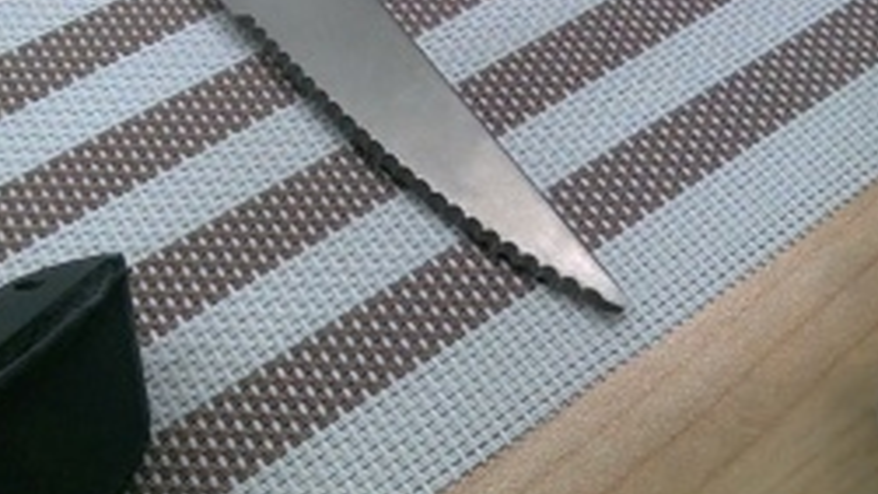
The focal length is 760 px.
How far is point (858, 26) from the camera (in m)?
0.12
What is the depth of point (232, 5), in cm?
11.9
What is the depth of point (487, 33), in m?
0.12
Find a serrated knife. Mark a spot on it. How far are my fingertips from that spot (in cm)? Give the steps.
Where the fingertips would meet: pixel (536, 308), depth ~ 11.2 cm
Serrated knife: pixel (393, 138), depth ~ 10.9 cm
Ahead = object depth - fingertip depth = 10.9 - 11.2 = -0.3 cm
Right of the fingertips ~ -2.1 cm
Down from the fingertips ~ -2.4 cm
Straight-line distance = sqrt(ahead**2 + right**2 + down**2) = sqrt((-0.3)**2 + (-2.1)**2 + (-2.4)**2) = 3.2 cm
